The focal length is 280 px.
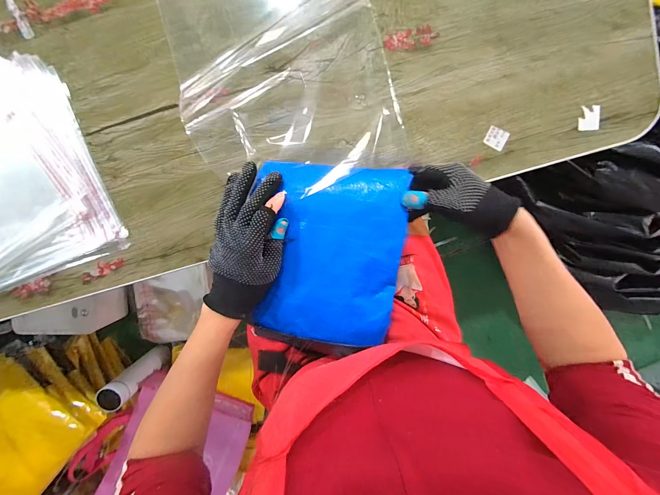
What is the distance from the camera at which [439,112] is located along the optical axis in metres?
0.397

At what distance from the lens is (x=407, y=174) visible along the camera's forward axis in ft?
1.069

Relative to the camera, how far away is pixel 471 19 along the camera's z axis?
0.383 m

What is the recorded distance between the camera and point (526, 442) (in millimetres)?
196

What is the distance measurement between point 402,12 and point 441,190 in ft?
0.866

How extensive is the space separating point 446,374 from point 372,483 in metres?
0.124

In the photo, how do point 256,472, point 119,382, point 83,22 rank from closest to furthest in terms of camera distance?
point 256,472 → point 83,22 → point 119,382

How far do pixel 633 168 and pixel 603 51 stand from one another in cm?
25.8

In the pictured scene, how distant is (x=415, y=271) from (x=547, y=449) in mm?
297

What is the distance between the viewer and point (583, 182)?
1.848 ft

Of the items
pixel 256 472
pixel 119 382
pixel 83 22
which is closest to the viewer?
pixel 256 472

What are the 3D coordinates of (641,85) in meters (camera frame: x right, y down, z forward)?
(0.437, -0.228, 0.396)

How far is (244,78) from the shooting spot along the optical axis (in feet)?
1.269

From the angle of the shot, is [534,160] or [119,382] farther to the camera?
[119,382]

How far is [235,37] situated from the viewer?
38.5 cm

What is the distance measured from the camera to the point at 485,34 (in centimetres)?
38.6

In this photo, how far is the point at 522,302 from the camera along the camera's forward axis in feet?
1.155

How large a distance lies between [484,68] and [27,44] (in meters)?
0.621

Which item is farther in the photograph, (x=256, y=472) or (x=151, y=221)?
(x=151, y=221)

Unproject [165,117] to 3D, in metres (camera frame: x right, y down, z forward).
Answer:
(-0.228, -0.180, 0.391)

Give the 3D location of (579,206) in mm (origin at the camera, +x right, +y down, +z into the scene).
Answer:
(521, -86, 591)

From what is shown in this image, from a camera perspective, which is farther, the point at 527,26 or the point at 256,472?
the point at 527,26

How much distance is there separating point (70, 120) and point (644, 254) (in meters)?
1.087
